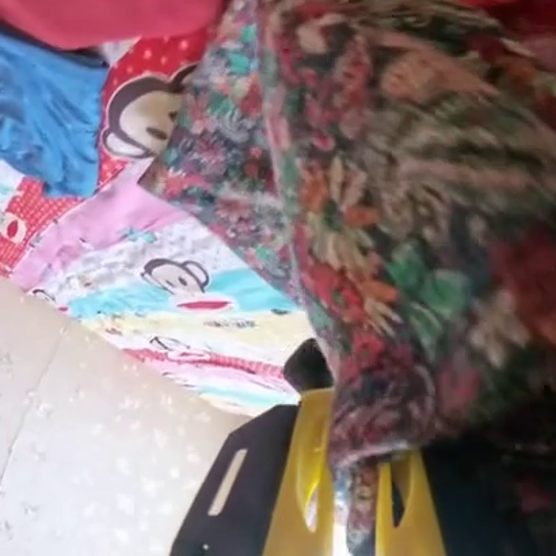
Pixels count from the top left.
(1) How far apart, point to point, are the surface at (228, 362) and the surface at (61, 385) (centimetres)? Leave out the unit.
Solution: 67.4
(2) How far apart, point to point, are the surface at (77, 499) and the surface at (120, 518) (centimetres)? Leave out the unit.
Solution: 20.9
(3) How far apart, point to point, are the surface at (132, 322) and the surface at (37, 442) (centimetres)? Leave out the unit.
Solution: 62.3
(4) Depth reading at the surface at (228, 362) (centimetres)? Leave out the unit.
Solution: 97.9
(5) depth of the surface at (120, 518)
[centimetres] Leave out the unit.
Solution: 125.9
(6) Does the surface at (132, 322) lie farther from the camera than the surface at (61, 385)? Return a boolean.
Solution: false
